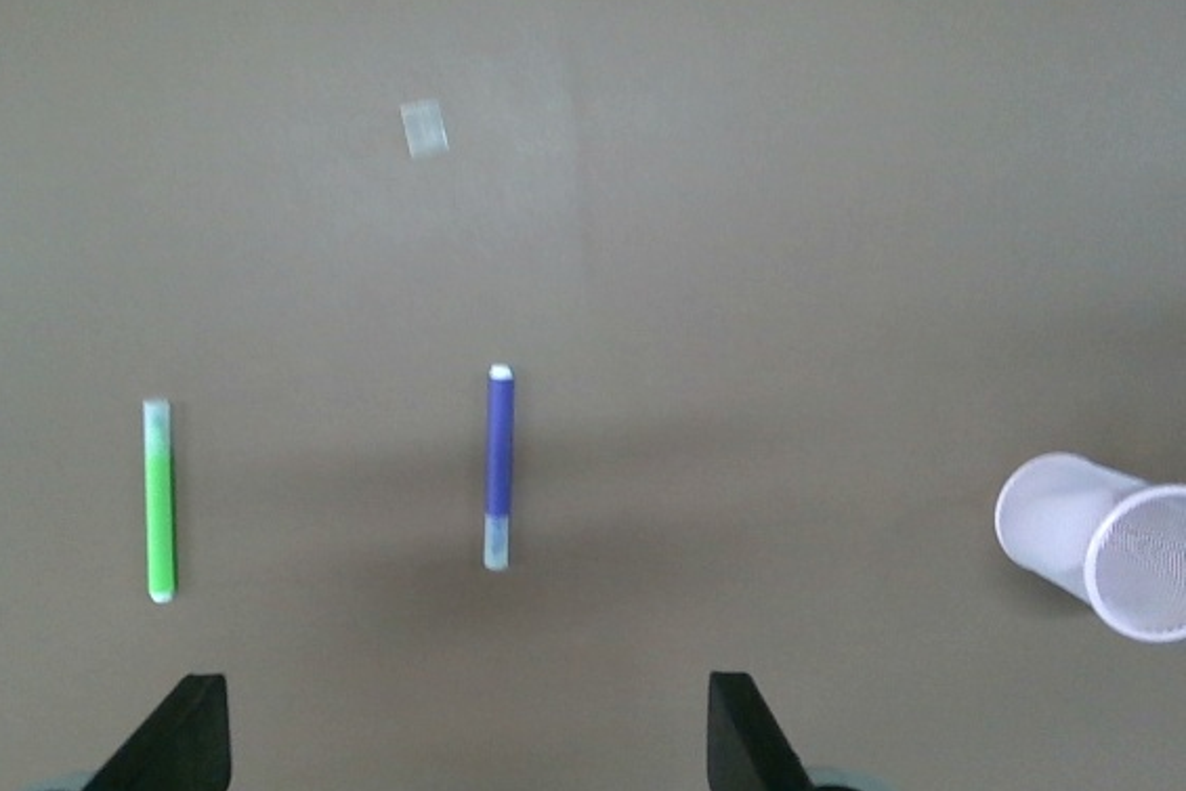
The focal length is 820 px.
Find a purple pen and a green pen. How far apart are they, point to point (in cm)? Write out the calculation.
Purple pen: at (502, 376), depth ≈ 51.7 cm
Green pen: at (152, 408), depth ≈ 51.8 cm
Offset in the image plane ≈ 22.5 cm
Depth offset = 51.8 - 51.7 = 0.1 cm
Straight-line distance = sqrt(offset in the image plane^2 + depth offset^2) = sqrt(22.5^2 + 0.1^2) = 22.5 cm
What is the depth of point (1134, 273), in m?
0.52
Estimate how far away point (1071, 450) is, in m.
0.54
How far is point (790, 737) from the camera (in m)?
0.56
